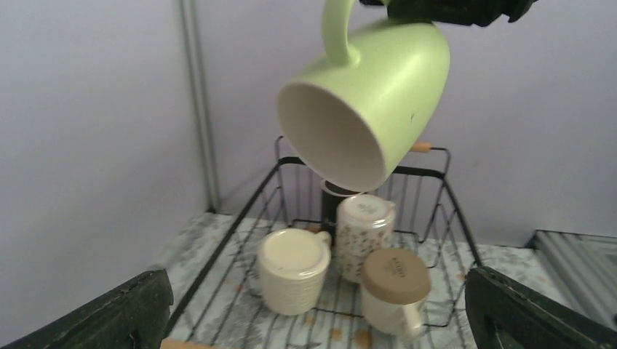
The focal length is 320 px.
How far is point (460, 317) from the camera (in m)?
0.476
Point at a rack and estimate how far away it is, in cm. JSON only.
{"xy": [234, 323], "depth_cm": 46.3}
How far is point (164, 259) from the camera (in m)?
0.580
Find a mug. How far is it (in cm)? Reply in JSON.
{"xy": [356, 105], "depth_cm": 15.3}
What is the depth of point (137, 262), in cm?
53.8
